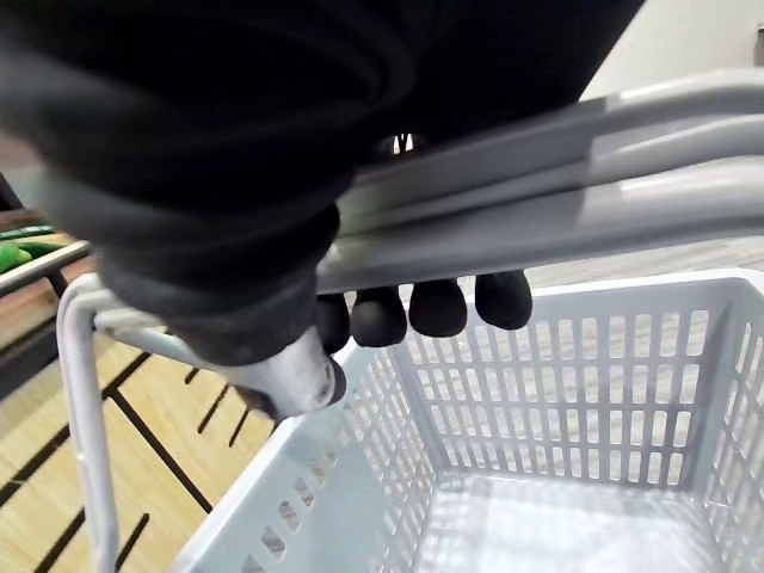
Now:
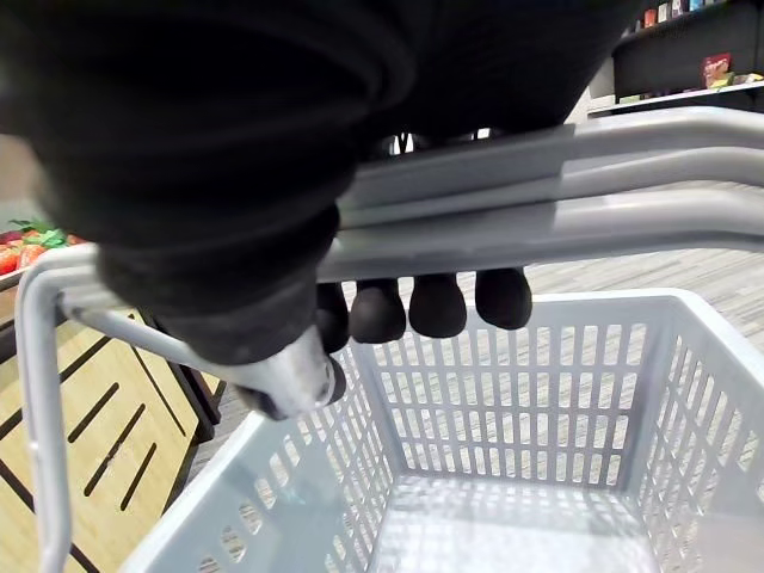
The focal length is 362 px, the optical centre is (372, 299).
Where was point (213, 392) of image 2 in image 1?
hidden
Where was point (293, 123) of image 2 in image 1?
on the gripper
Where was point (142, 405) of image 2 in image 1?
hidden
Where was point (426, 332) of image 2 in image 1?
on the gripper
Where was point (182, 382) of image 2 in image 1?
hidden
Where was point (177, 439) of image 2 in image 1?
hidden
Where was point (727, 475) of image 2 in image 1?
out of view
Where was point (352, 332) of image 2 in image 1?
on the gripper
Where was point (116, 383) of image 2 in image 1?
hidden
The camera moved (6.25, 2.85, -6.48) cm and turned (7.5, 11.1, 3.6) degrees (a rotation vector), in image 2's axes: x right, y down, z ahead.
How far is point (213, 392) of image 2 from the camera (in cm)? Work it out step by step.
Match in image 1: hidden, so can't triangulate
Depth by eye ~ 125.6 cm
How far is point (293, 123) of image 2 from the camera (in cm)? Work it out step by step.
Match in image 1: it moves with the camera, so can't triangulate
Depth by eye ~ 4.5 cm
